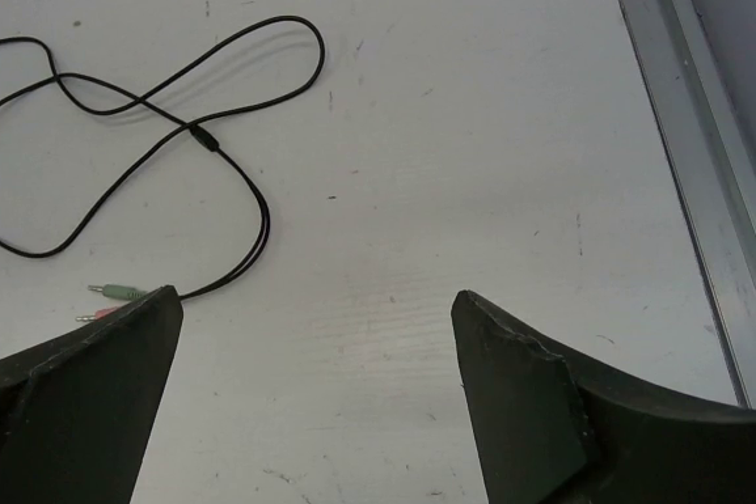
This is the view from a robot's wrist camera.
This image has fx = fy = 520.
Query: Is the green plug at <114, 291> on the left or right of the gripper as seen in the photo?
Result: left
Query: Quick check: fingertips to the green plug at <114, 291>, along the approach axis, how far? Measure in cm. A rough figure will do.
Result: about 10 cm
